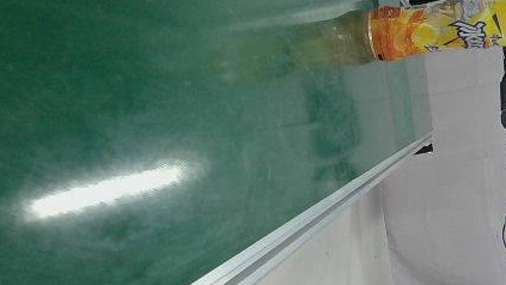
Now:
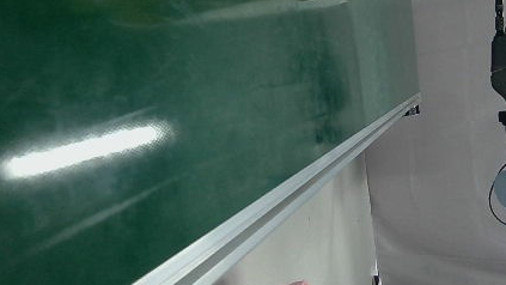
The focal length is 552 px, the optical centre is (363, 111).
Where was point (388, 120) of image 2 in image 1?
[402, 156]
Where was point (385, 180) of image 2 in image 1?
[402, 216]
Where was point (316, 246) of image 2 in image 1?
[334, 280]
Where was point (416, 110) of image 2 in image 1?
[430, 148]
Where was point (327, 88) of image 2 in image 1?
[340, 130]
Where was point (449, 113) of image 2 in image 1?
[462, 150]
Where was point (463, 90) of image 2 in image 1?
[476, 128]
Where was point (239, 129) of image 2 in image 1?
[268, 167]
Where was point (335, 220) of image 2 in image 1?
[352, 256]
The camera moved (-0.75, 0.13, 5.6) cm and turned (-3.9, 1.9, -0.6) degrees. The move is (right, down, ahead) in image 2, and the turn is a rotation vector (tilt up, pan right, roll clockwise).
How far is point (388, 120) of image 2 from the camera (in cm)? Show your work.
Match in image 1: (402, 156)
Lens distortion: small
Corrected for the turn = (402, 156) rotated by (3.9, -1.9, 0.6) degrees = (383, 119)
Disparity in x = 383 - 388 = -5 px, too small to triangulate
Depth ≈ 72.8 cm
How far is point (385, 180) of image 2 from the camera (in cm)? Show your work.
Match in image 1: (402, 216)
Lens distortion: small
Corrected for the turn = (402, 216) rotated by (3.9, -1.9, 0.6) degrees = (382, 178)
Disparity in x = 382 - 385 = -3 px, too small to triangulate
Depth ≈ 155.5 cm
